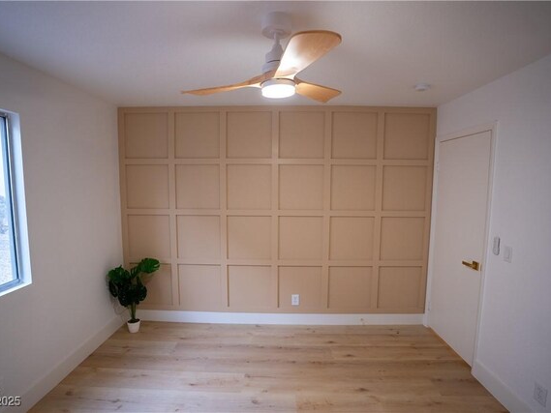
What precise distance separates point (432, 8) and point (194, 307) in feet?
10.8

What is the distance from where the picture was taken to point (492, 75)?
1.96 metres

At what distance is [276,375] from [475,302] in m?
1.85

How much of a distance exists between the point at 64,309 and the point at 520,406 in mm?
3554

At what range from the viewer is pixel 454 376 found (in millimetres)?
2224

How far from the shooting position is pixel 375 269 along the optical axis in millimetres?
2970

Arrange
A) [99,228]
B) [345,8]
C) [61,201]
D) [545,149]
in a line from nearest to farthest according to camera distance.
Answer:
1. [345,8]
2. [545,149]
3. [61,201]
4. [99,228]

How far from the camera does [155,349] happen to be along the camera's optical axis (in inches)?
101

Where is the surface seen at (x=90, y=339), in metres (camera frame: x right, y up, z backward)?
(-1.77, -1.27, -2.49)

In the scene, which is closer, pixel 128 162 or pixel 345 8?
pixel 345 8

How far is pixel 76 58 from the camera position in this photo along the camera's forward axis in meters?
1.75

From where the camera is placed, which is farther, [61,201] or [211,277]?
[211,277]

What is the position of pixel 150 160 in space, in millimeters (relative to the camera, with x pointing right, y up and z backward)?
(-1403, 523, -2918)

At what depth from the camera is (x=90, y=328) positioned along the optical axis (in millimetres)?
2511

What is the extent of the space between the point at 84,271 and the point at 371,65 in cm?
300

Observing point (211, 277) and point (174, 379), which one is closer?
point (174, 379)

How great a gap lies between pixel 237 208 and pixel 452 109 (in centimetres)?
242

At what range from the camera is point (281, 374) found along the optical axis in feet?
7.36

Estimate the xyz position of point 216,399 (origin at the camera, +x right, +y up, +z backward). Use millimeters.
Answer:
(-449, -1478, -1978)

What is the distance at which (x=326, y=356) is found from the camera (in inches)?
98.0

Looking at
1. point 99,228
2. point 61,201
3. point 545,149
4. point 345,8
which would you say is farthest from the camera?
point 99,228

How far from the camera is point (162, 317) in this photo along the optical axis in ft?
10.1

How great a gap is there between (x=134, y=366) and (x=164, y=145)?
221 centimetres
